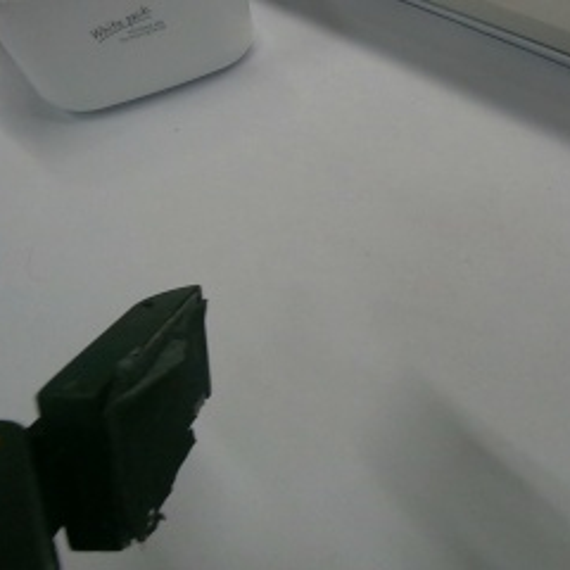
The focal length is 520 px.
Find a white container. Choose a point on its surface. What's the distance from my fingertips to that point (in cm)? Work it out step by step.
Where the fingertips would meet: at (403, 314), depth ~ 11.2 cm
White container: at (103, 53), depth ~ 21.3 cm
Forward = object depth - fingertip depth = 21.3 - 11.2 = 10.1 cm
Right of the fingertips ~ -11.7 cm
Down from the fingertips ~ -10.3 cm
Total distance = sqrt(forward**2 + right**2 + down**2) = sqrt(10.1**2 + (-11.7)**2 + (-10.3)**2) = 18.6 cm
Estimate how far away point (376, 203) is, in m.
0.19
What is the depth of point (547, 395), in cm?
14.6
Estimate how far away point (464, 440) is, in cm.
14.1
